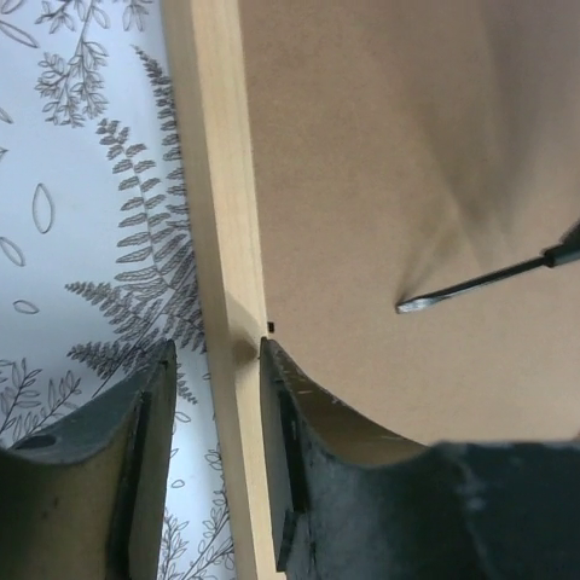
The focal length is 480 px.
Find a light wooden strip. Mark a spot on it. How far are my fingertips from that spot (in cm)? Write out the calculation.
Where the fingertips would meet: at (215, 354), depth ≈ 14.9 cm
Light wooden strip: at (203, 33), depth ≈ 12.4 cm
Forward = object depth − fingertip depth = 12.4 − 14.9 = -2.5 cm
Right of the fingertips ≈ -0.3 cm
Down from the fingertips ≈ -8.8 cm
Straight-line distance = √(forward² + right² + down²) = √((-2.5)² + (-0.3)² + (-8.8)²) = 9.2 cm
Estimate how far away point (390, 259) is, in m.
0.196
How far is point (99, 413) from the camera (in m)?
0.088
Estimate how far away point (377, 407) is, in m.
0.213
